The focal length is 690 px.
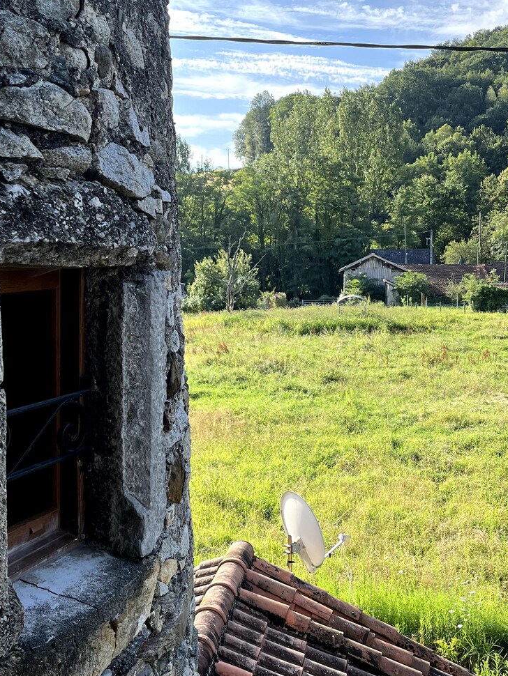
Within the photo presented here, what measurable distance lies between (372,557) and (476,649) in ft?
7.20

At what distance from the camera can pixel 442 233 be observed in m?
49.6

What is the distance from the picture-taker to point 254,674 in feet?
11.1

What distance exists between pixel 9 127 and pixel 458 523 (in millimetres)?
10137

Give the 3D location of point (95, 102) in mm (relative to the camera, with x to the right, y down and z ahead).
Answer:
(-381, -567, 1613)

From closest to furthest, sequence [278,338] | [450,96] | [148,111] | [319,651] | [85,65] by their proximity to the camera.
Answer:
[85,65] < [148,111] < [319,651] < [278,338] < [450,96]

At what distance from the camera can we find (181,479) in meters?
2.20

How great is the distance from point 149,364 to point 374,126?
200ft

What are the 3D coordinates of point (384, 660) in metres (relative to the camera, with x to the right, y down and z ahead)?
(0.72, 1.78, 3.92)

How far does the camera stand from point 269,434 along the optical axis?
13.8m

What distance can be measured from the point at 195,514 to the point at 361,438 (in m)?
4.79

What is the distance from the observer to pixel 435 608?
24.0ft

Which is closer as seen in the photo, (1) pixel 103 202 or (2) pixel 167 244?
(1) pixel 103 202

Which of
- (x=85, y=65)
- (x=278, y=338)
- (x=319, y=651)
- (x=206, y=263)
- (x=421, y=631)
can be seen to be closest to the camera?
(x=85, y=65)

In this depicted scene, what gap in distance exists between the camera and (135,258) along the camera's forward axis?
178 centimetres

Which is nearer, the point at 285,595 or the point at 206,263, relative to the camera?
the point at 285,595

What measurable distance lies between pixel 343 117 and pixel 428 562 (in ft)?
182

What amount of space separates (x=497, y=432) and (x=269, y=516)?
6.34 meters

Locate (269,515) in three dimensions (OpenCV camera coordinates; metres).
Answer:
(0.22, 2.59, 10.28)

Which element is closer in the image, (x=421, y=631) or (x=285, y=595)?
(x=285, y=595)

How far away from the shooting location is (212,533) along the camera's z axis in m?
9.59

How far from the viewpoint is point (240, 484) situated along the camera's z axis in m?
11.3

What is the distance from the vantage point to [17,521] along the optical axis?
1.81m
